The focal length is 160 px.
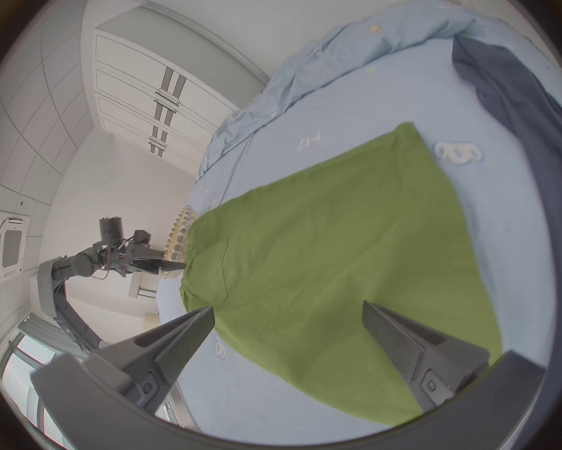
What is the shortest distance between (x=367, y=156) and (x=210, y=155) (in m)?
0.923

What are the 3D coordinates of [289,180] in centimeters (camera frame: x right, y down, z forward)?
(1.2, -6.1, 21.6)

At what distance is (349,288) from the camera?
117mm

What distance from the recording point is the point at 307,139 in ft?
0.925

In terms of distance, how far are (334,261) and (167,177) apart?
276.1 cm

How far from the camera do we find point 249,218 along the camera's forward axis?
0.836 feet

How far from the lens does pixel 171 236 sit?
59.2cm

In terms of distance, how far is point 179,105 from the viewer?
103.1cm

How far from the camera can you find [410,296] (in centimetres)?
8.7

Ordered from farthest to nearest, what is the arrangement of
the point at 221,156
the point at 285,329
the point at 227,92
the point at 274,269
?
the point at 227,92
the point at 221,156
the point at 274,269
the point at 285,329

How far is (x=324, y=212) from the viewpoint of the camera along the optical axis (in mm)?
169

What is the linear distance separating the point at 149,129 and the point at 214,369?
7.217 feet

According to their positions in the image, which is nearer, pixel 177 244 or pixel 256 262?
pixel 256 262

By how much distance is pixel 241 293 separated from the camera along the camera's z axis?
220mm

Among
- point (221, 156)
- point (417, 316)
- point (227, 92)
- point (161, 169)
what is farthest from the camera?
point (161, 169)

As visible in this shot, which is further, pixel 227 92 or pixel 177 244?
pixel 227 92

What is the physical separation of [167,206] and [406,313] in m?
2.885

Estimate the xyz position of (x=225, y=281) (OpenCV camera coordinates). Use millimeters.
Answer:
(-93, 93, 251)

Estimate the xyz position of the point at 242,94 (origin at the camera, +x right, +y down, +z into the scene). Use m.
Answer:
(-0.307, -1.015, 1.036)

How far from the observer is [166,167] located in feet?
6.751

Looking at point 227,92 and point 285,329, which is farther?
point 227,92

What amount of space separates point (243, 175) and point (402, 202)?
398 mm

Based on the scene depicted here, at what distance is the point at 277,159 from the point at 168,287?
81.1 cm
